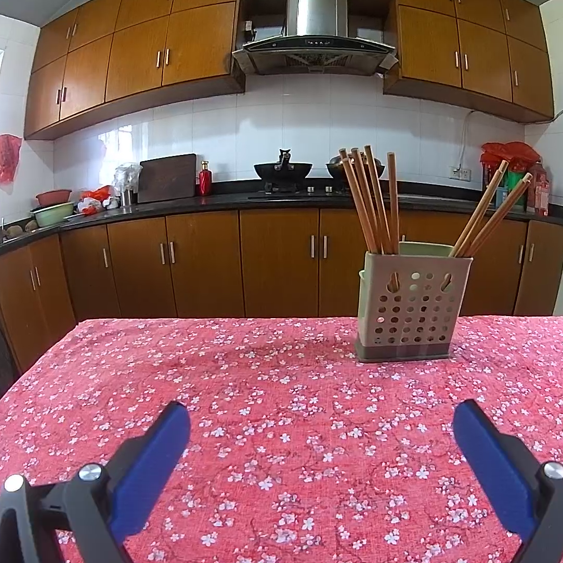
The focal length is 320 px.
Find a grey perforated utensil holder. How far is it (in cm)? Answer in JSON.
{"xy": [407, 316], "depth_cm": 35.9}
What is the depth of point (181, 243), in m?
1.348
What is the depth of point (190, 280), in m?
1.424
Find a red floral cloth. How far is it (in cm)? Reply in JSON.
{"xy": [323, 506], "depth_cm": 19.8}
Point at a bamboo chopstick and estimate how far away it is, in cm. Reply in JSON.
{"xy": [522, 184], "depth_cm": 26.1}
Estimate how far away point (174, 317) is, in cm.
149.6
